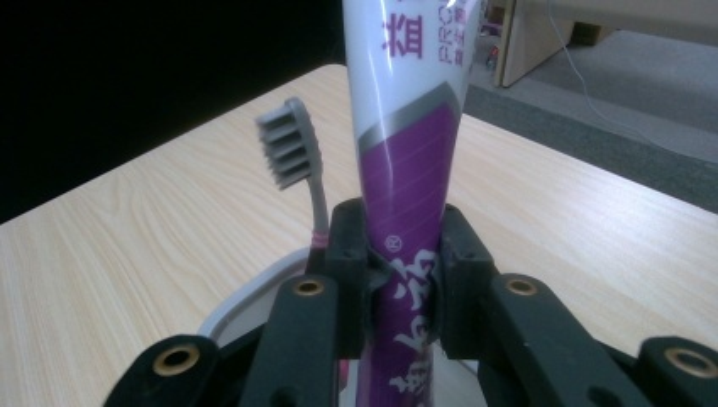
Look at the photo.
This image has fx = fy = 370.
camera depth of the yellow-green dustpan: Yellow-green dustpan not visible
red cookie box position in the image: Can't see any red cookie box
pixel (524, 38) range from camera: 150.3 centimeters
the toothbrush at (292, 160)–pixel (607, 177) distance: 32.9 centimeters
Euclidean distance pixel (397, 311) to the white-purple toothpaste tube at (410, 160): 3.2 centimeters
